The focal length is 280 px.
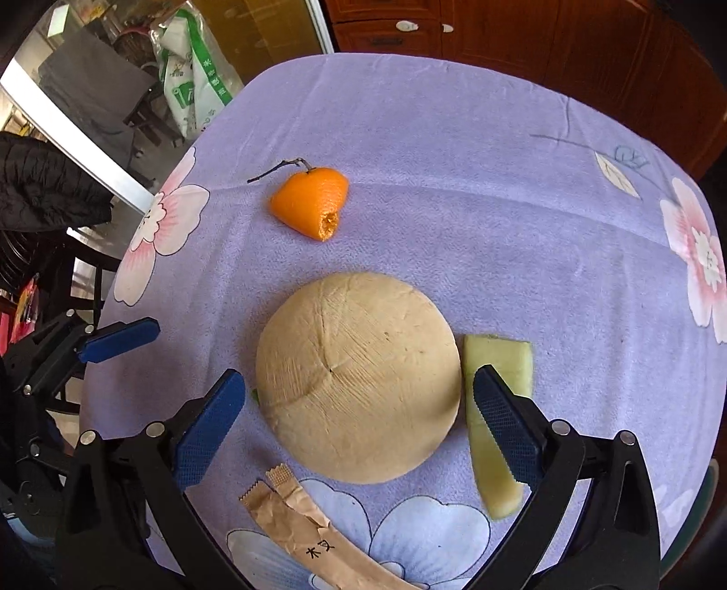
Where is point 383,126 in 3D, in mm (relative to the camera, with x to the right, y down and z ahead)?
(17, -120, 176)

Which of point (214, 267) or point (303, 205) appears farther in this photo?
point (214, 267)

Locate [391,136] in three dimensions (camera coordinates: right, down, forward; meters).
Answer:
(0.022, -0.107, 0.171)

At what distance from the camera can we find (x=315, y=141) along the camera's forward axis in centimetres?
18.2

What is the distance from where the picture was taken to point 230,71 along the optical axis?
57.5cm

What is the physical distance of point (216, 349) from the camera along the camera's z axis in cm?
14.6

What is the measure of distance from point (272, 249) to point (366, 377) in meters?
0.101

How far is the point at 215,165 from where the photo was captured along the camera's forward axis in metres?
0.199

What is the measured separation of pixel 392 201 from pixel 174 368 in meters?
0.173

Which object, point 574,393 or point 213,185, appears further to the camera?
point 213,185

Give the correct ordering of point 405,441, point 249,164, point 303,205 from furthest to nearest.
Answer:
point 249,164 > point 303,205 > point 405,441

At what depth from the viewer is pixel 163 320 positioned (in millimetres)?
160

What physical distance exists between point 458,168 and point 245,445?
205mm

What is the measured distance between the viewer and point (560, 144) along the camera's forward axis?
149mm

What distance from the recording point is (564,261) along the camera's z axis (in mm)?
126

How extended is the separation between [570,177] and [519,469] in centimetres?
18.2

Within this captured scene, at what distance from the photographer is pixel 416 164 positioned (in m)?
0.160
